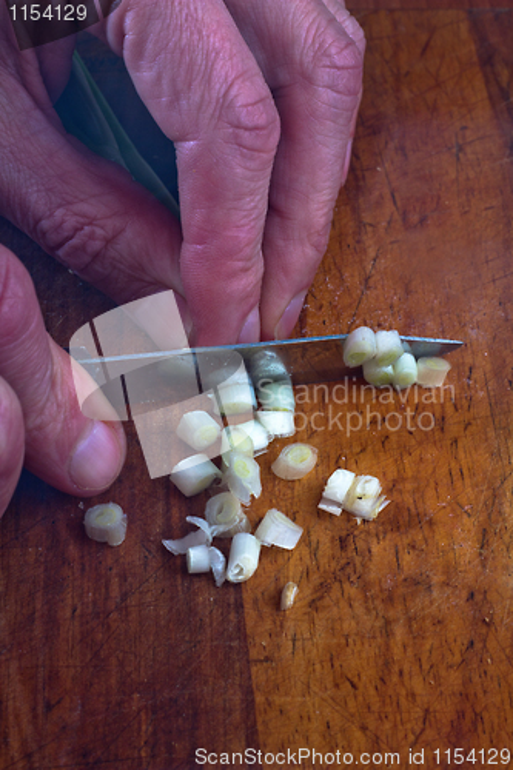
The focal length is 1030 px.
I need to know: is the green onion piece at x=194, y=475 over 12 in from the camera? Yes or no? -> no
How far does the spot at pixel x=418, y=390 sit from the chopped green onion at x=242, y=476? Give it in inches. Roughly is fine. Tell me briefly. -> Roughly 2 in in a straight line.
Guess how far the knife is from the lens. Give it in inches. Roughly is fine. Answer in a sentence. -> It's about 10 in away.
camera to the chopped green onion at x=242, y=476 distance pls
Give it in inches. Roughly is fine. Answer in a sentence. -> Its depth is about 10 in.
